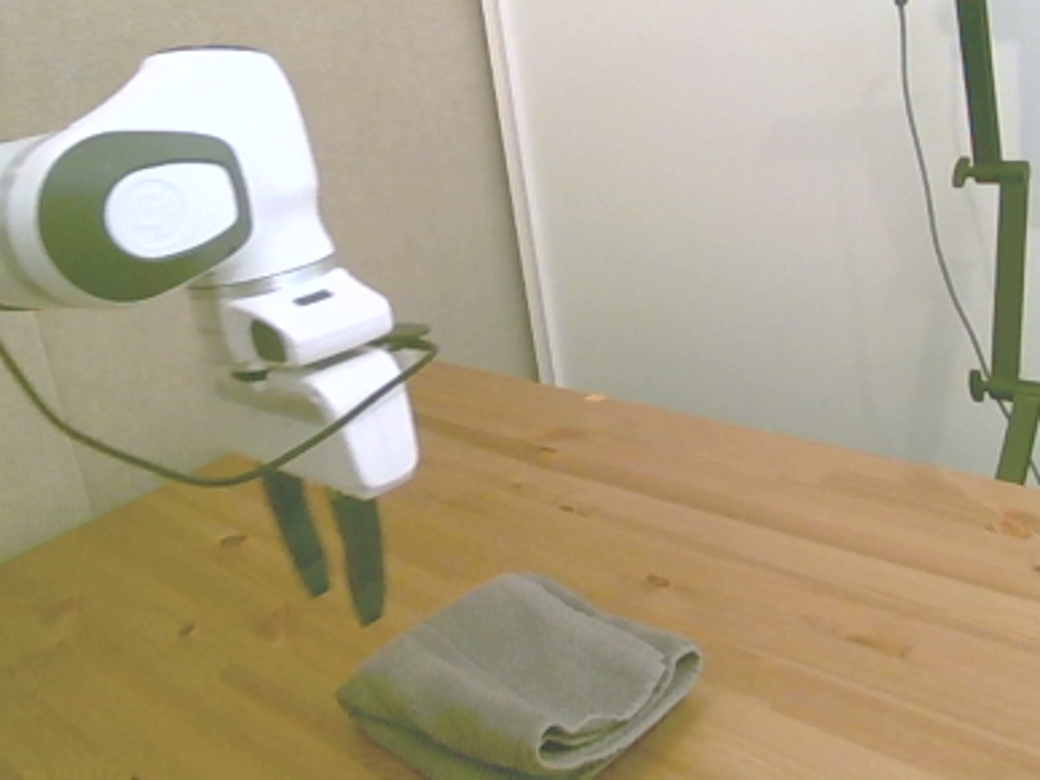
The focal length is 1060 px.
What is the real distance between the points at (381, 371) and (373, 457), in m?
0.046
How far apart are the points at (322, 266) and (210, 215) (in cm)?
8.7
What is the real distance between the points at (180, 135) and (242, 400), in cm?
19.4
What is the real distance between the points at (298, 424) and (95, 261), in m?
0.158
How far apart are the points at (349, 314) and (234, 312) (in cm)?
6.7
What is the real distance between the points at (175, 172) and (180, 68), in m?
0.071
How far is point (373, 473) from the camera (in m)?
0.574
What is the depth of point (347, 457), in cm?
58.1
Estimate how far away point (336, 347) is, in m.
0.572
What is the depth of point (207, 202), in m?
0.546
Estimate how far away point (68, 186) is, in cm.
50.6
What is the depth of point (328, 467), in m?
0.601
